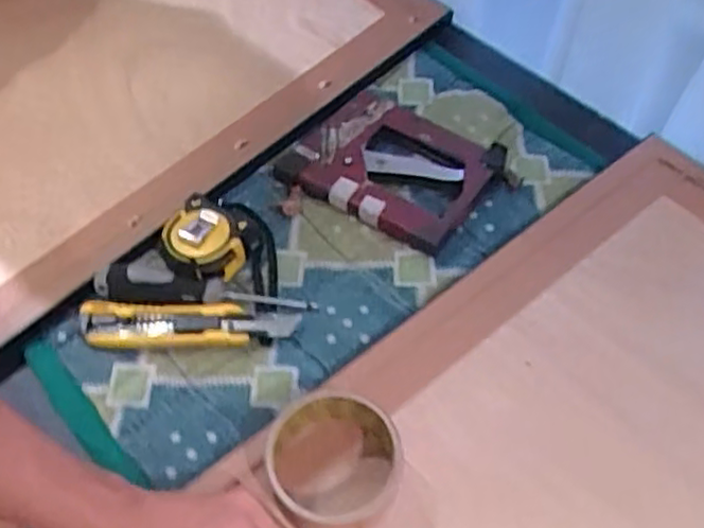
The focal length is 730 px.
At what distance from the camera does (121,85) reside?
26.28 inches

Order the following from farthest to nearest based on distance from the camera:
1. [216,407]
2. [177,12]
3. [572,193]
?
[177,12] → [572,193] → [216,407]

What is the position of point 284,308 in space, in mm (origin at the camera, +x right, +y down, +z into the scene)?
(-53, 34, 569)

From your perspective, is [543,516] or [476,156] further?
[476,156]

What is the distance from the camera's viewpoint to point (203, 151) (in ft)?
2.13

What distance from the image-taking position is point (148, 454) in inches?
20.18

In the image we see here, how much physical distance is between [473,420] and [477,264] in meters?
0.14

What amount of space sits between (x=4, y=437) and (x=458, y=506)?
0.911ft

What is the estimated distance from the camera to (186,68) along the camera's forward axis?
69.8 centimetres

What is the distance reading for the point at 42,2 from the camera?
72.7 centimetres

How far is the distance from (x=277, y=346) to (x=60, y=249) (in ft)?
0.67

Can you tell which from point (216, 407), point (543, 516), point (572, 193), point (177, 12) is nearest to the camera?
point (543, 516)

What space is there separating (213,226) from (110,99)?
7.16 inches

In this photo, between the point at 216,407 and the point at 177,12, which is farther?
the point at 177,12

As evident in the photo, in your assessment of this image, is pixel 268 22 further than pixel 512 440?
Yes

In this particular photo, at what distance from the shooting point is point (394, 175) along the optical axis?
63.1cm

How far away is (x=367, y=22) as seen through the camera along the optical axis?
0.74 m

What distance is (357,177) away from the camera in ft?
2.07

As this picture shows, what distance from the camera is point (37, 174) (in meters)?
0.63

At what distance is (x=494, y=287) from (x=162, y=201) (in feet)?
0.95

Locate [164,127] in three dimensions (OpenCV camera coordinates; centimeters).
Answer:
(-16.8, -12.3, 65.4)

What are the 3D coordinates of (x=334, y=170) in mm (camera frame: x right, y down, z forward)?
(-15, -82, 636)

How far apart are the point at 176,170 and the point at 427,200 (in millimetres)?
222
